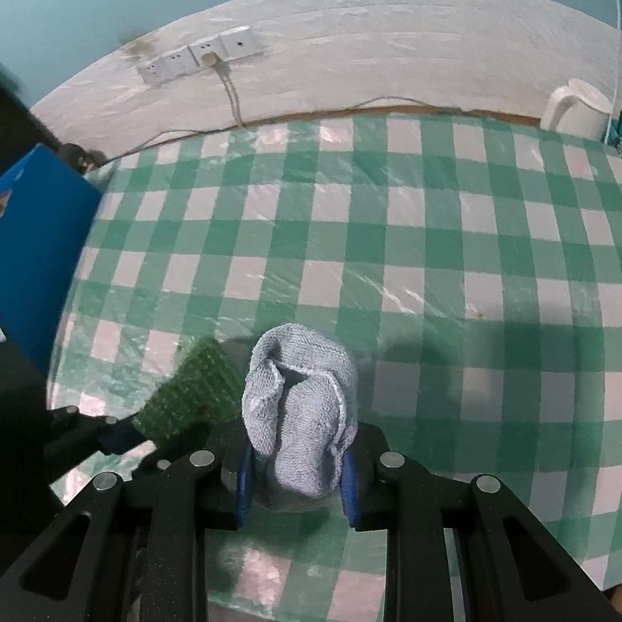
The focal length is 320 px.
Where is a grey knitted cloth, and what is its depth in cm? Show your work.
Position in the image: (300, 390)
Edge pixels: (243, 417), (357, 417)
Size in pixels = 357 - 243 = 114 px
Real size ≈ 3.4 cm
Depth = focal length · real size / size in pixels = 320 · 3.4 / 114 = 9.5 cm
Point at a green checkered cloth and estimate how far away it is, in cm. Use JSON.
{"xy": [486, 268], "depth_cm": 20.7}
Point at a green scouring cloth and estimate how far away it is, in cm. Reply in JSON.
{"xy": [201, 395], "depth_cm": 18.1}
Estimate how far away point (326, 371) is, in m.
0.093
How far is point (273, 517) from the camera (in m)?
0.181
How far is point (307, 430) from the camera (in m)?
0.088
